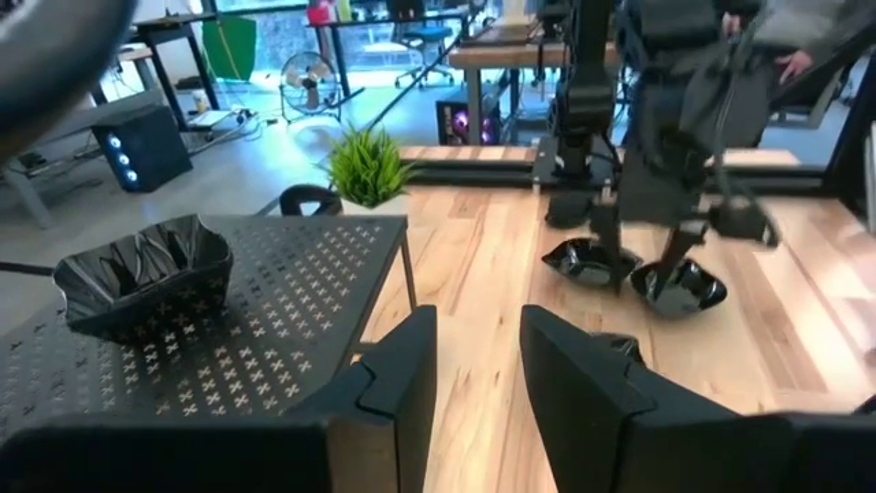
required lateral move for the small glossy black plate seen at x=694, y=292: right
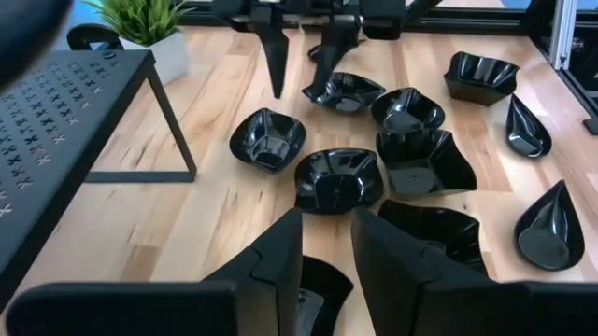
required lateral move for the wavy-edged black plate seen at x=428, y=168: right
